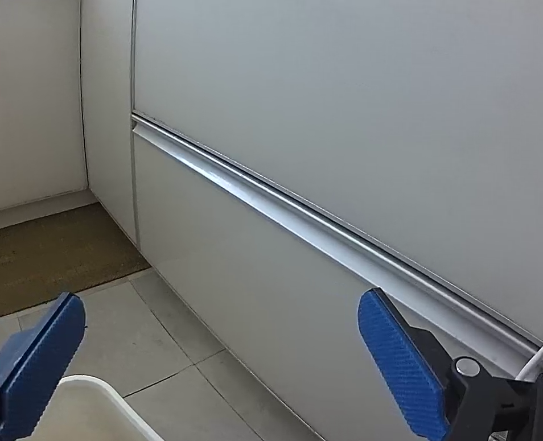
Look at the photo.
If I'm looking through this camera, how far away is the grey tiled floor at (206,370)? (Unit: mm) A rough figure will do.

Roughly 624 millimetres.

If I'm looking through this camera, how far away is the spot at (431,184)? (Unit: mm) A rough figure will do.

Roughly 255 millimetres.

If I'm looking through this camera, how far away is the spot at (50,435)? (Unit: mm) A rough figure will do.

Roughly 277 millimetres.

